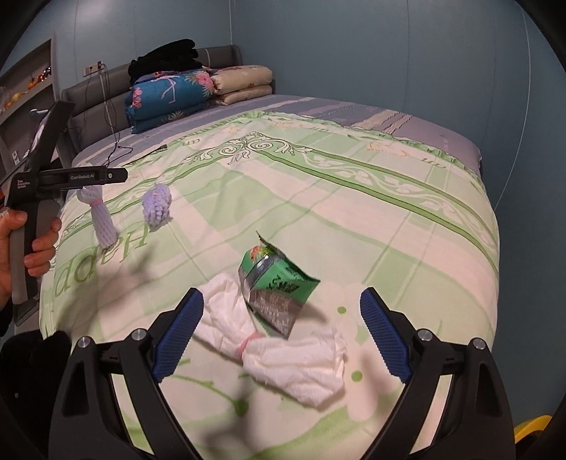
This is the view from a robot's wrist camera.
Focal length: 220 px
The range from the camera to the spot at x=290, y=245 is 26.7 cm.
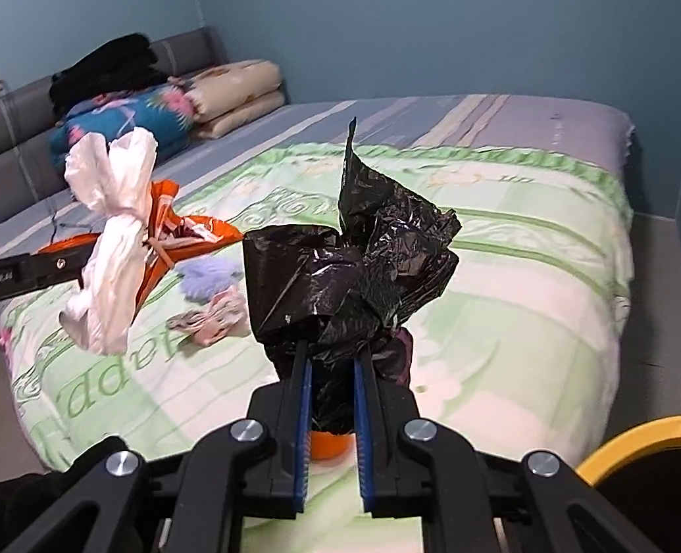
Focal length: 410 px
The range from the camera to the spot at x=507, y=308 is 41.9 cm.
